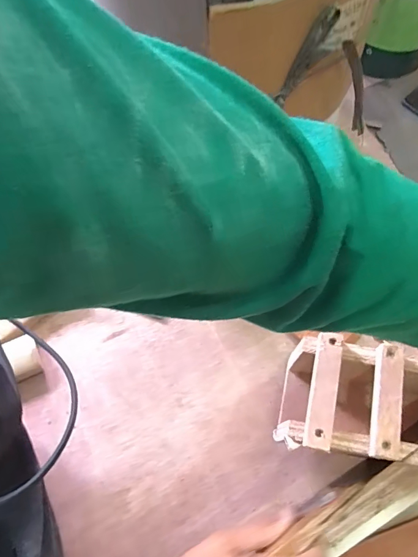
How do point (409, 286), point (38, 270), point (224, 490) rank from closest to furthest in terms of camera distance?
point (38, 270) < point (409, 286) < point (224, 490)

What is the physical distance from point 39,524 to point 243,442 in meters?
0.238

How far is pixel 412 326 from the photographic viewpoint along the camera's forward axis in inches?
8.94

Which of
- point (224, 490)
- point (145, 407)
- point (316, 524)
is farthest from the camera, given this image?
point (145, 407)

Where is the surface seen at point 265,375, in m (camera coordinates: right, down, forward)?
(0.076, 0.130, 0.517)

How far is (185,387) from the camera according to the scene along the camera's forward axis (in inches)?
20.41

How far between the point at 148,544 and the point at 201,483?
0.088 m

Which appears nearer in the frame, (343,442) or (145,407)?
(343,442)

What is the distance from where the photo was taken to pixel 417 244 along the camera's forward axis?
0.631 feet

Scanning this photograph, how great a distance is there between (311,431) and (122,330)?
0.313m

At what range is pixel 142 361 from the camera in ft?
1.762

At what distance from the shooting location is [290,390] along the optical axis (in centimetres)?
46.0

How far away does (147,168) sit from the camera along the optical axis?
124 mm

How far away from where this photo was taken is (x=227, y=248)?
150mm

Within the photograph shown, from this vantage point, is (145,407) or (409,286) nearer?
(409,286)

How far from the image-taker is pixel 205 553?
0.302m

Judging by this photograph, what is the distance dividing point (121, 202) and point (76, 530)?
0.486 meters

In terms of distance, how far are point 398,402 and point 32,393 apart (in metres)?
0.448

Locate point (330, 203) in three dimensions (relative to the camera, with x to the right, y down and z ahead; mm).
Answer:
(52, -31, 170)

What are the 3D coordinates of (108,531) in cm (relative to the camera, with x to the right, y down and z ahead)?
(-11.9, 30.1, 46.1)

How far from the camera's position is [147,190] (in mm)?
126

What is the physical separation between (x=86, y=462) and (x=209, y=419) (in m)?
0.161

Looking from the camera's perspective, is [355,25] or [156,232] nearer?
[156,232]
